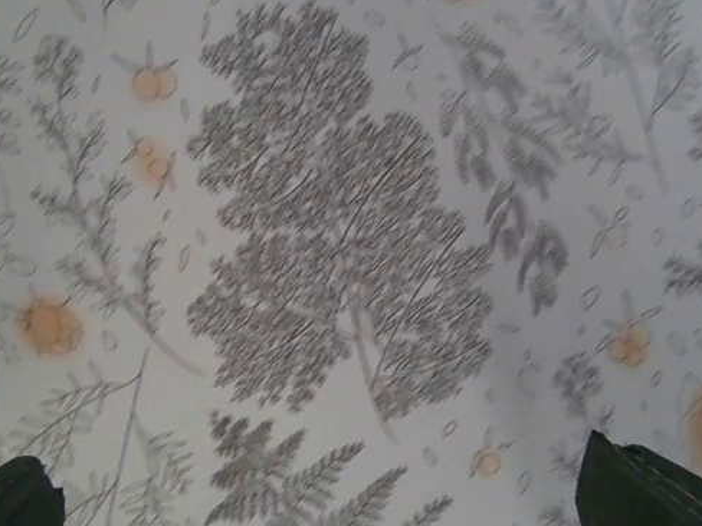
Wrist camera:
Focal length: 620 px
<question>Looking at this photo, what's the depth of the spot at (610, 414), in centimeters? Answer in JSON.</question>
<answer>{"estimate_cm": 22.8}</answer>
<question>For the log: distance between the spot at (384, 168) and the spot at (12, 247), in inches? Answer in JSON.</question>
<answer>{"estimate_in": 5.3}</answer>
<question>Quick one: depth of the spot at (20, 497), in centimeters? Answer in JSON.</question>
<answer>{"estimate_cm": 8.3}</answer>
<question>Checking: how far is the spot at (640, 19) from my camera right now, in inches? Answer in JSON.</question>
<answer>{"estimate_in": 9.1}</answer>
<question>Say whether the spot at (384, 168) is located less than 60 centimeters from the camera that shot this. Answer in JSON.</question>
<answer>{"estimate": true}</answer>
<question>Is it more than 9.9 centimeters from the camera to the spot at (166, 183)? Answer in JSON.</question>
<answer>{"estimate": true}</answer>
